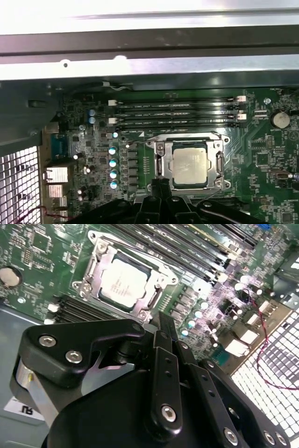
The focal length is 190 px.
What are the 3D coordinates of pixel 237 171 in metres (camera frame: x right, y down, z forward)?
(0.111, 0.071, 0.230)

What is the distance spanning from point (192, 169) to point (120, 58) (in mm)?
182

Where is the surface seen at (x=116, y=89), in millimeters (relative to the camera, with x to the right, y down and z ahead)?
(-38, -29, 216)

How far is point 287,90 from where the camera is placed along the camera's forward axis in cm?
22.7

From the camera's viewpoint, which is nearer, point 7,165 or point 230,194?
point 7,165

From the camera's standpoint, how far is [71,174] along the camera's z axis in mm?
218

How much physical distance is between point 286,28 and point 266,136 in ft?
0.62

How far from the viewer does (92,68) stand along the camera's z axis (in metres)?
0.08

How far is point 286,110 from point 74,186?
28.1 cm

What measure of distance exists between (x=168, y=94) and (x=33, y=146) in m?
0.16

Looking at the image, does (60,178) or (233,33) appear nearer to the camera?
(233,33)

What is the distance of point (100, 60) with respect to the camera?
0.08 m

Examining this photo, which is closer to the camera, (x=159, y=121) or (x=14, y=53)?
(x=14, y=53)

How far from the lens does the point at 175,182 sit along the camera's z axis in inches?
8.83

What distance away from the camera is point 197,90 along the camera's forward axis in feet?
0.74

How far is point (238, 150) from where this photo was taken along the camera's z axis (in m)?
0.23

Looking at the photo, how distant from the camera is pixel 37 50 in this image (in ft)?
0.25

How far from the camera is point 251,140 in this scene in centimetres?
22.9

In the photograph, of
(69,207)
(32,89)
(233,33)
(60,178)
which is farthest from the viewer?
(69,207)

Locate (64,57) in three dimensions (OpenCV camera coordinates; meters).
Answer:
(-0.036, -0.024, 0.078)

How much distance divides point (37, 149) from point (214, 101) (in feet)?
0.68

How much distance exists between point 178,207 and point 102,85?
0.13 m

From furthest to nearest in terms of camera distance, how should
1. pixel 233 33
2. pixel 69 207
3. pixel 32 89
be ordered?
pixel 69 207, pixel 32 89, pixel 233 33
